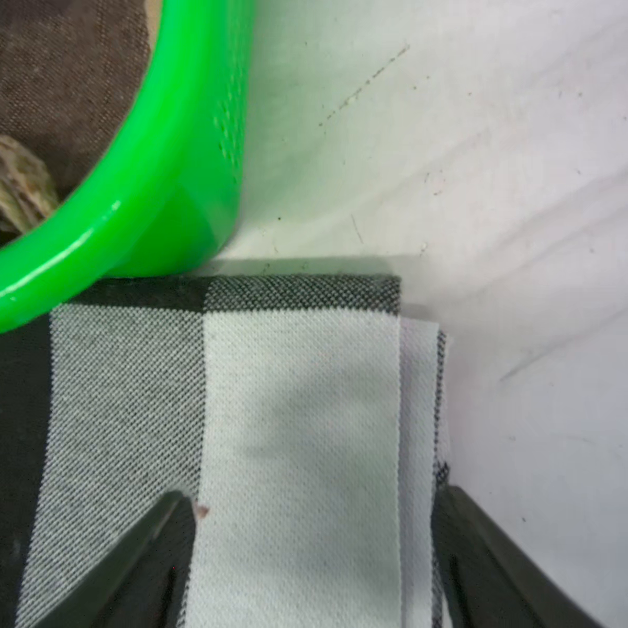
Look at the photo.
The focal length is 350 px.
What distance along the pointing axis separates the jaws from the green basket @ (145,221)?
1.1 centimetres
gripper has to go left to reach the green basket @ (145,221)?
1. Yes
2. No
1
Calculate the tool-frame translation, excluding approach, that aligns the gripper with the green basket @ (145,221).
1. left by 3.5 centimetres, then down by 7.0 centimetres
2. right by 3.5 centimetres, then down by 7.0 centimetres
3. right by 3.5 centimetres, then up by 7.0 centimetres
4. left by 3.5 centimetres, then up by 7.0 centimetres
4
